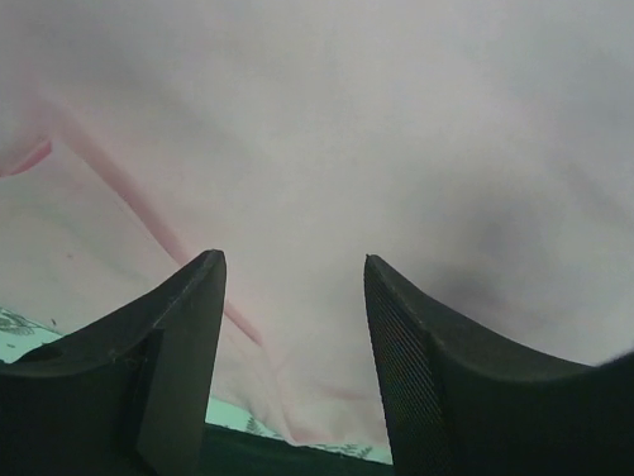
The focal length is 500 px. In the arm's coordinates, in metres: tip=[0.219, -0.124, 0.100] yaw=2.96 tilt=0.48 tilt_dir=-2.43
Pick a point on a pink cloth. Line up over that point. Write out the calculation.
Pink cloth: pixel (454, 87)
Going straight down, the gripper lands at: (234, 159)
Error right in the image ≈ 0.103 m
Error up in the image ≈ 0.025 m
Image right, in the arm's axes = (cos(yaw), sin(yaw)) = (cos(2.96), sin(2.96)) = (-0.984, 0.181)
Image up, in the arm's axes = (-sin(yaw), cos(yaw)) = (-0.181, -0.984)
Move = error right × image right + error up × image up = 0.103 × (-0.984, 0.181) + 0.025 × (-0.181, -0.984) = (-0.106, -0.006) m
Goal = tip + move = (0.219, -0.124) + (-0.106, -0.006) = (0.113, -0.130) m
Distance to move = √((-0.106)² + (-0.006)²) = 0.106 m
Lined up before the move (within 0.02 m)? 0.106 ≥ 0.02, so no
